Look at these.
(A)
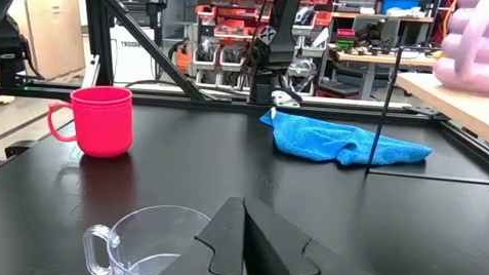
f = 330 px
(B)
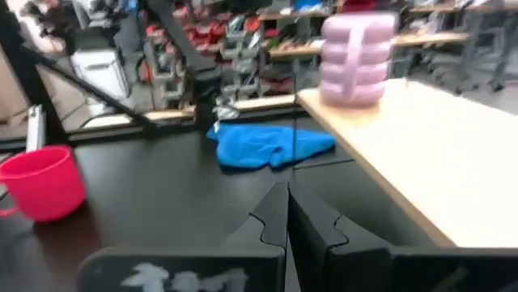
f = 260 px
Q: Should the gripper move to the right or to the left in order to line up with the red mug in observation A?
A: left
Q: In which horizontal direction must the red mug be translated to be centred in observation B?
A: right
